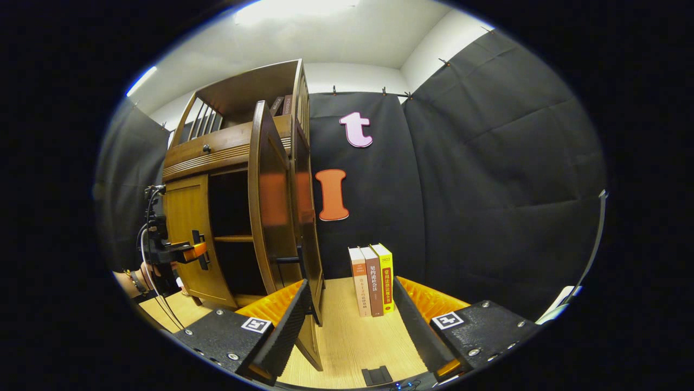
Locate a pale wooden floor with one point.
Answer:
[347, 336]

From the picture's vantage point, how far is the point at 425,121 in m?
0.936

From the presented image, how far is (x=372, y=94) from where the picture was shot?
3.561 ft

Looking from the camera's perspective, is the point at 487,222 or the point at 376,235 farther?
the point at 376,235

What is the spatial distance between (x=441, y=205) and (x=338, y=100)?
3.378 ft

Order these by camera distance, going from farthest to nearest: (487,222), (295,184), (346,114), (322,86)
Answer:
(322,86) → (346,114) → (487,222) → (295,184)

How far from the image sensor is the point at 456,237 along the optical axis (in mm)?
738

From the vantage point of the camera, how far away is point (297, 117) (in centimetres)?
51.4

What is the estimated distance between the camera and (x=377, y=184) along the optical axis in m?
0.980

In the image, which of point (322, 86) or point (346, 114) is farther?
point (322, 86)

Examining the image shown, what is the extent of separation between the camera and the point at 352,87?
1.608 m

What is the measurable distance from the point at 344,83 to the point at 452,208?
73.87 inches

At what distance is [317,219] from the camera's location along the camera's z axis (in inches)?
36.71

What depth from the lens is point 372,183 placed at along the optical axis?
38.58 inches

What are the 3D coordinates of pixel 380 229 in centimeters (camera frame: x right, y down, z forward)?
(18.3, 19.1, 95.5)

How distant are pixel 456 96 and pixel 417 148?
0.483 metres

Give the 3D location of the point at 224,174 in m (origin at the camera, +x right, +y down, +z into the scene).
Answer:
(-0.377, -0.086, 0.427)

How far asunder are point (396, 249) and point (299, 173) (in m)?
0.739
